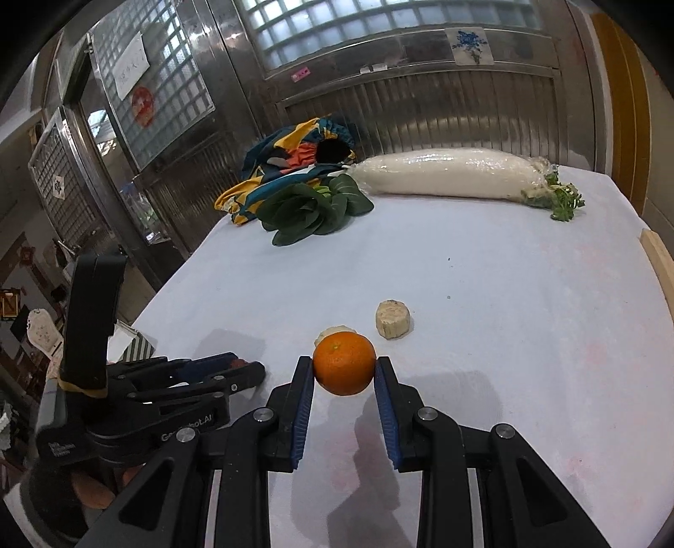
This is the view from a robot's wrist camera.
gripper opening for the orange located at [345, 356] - 3 centimeters.
